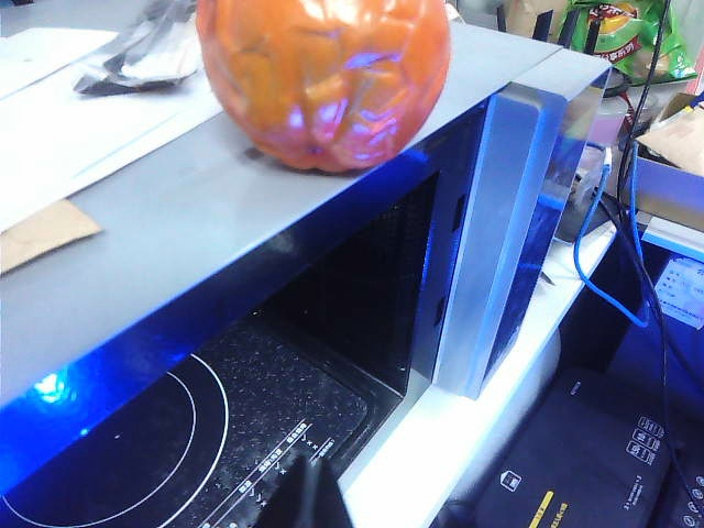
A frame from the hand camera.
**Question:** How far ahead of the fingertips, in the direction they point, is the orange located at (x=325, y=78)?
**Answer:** I'd say 2.8 inches.

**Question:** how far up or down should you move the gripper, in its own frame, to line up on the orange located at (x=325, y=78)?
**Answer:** Move the gripper 2.3 inches up.

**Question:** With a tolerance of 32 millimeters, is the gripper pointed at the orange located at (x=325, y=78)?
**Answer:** No

